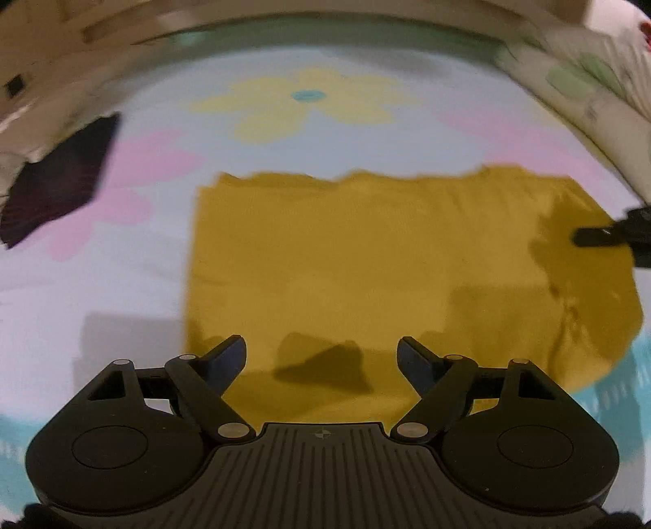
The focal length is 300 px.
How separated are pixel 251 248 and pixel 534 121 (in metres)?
0.506

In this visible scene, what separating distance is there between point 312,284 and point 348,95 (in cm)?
31.4

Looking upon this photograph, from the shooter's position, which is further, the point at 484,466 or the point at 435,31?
the point at 435,31

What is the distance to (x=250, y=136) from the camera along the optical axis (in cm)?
32.0

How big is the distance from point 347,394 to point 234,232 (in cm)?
14.4

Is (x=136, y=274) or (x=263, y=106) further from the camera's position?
(x=263, y=106)

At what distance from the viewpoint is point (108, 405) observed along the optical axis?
0.193 ft

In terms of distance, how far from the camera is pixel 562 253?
0.709 feet

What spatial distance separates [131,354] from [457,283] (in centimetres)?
24.1

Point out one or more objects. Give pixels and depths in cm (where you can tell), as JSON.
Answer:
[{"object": "dark cloth", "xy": [57, 182]}, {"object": "yellow cloth", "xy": [387, 265], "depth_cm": 21.3}]

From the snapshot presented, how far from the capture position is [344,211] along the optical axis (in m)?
0.241

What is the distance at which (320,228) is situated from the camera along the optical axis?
0.230 metres

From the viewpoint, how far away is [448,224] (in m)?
0.232

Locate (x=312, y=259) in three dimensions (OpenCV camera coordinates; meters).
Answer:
(-0.010, -0.009, 0.213)

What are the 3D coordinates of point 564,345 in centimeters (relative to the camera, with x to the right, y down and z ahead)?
(18.3, 5.7, 17.6)

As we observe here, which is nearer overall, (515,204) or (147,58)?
(515,204)

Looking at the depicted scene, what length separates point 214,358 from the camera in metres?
0.106

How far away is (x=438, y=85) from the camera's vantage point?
419 millimetres
